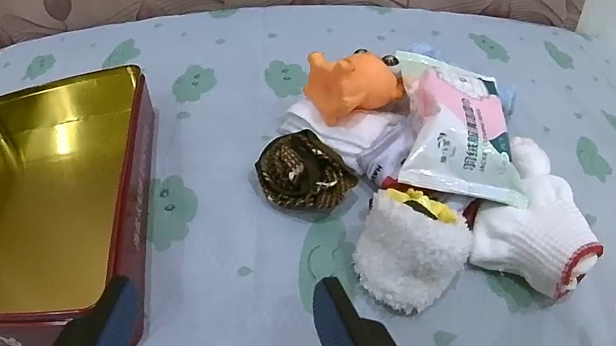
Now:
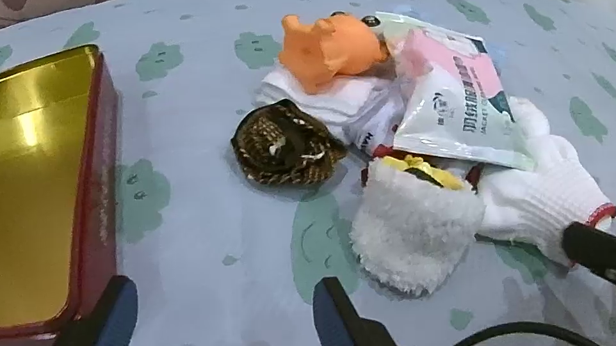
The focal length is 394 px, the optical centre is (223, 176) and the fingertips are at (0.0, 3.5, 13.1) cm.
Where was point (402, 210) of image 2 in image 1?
[396, 238]
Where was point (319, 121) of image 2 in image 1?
[335, 152]
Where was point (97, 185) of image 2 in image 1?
[133, 195]
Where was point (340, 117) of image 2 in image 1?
[355, 149]
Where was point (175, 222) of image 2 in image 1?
[199, 234]
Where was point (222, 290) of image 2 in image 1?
[235, 298]
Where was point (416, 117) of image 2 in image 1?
[421, 155]
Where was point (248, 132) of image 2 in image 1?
[270, 157]
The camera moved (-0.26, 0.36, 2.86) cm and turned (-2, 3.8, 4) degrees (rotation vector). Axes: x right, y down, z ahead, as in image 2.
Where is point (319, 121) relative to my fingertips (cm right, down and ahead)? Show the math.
Same point in image 1: (335, 152)
Lens distortion: small
Corrected for the turn = (335, 152) rotated by (2, -3.8, -4) degrees = (305, 132)
Shift in x = 305 - 319 = -14 px
Pixels from centre = 305 - 223 = 82 px
Depth = (focal length * move right - pixels from centre * move ahead) / shift = (394 * (-0.26) - 82 * 2.86) / (-14) = (-102.44 - 234.52) / (-14) = -336.96 / (-14) = 24.1 cm
Right of the camera ~ 6.0 cm
Down from the camera ~ -3.5 cm
From the fingertips = (right, down, depth) - fingertips = (6.0, -3.5, 24.1) - (0.0, 3.5, 13.1) = (6.0, -7.0, 11.0) cm
If I closed now, would that point be between the fingertips? no
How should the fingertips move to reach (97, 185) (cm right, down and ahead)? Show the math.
Same point in image 1: (133, 195)
Lens distortion: small
Corrected for the turn = (133, 195) rotated by (2, -3.8, -4) degrees = (106, 189)
Shift in x = 106 - 97 = 9 px, too small to triangulate
Depth by eye ~ 20.8 cm
Right of the camera ~ -6.9 cm
Down from the camera ~ 0.4 cm
From the fingertips = (right, down, depth) - fingertips = (-6.9, 0.4, 20.8) - (0.0, 3.5, 13.1) = (-6.9, -3.1, 7.7) cm
If I closed now, would that point be between the fingertips? no
